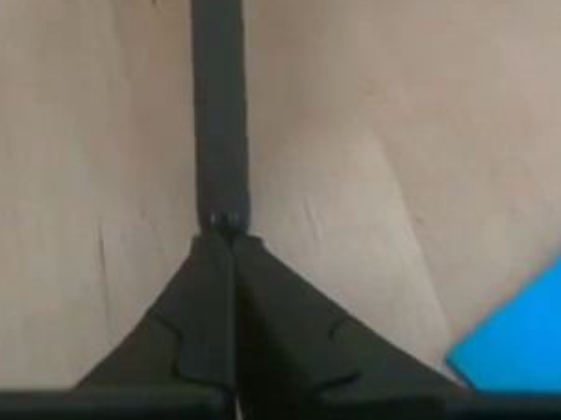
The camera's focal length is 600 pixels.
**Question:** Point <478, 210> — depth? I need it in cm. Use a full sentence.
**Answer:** The distance between the lens and point <478, 210> is 11.5 cm.

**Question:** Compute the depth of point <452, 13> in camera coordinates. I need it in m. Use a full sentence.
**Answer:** Point <452, 13> is at a depth of 0.126 m.

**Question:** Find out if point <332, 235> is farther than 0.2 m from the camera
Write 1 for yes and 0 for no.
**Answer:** 0

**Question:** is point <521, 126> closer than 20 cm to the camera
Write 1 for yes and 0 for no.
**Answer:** 1

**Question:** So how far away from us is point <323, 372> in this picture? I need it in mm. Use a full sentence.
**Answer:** The range from the camera to point <323, 372> is 64 mm.

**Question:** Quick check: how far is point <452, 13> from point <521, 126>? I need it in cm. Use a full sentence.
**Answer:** Measured in 3D, the distance from point <452, 13> to point <521, 126> is 2.7 cm.

